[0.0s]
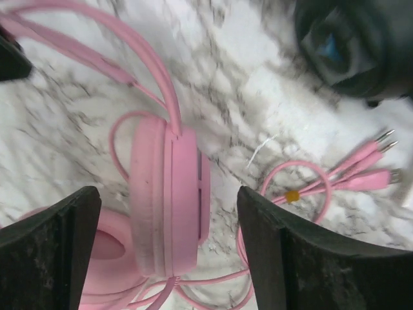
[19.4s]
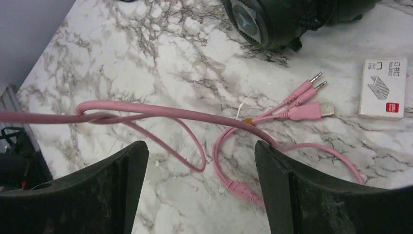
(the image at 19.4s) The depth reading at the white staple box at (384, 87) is 18.5 cm.
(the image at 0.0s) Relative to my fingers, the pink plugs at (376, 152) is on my right.
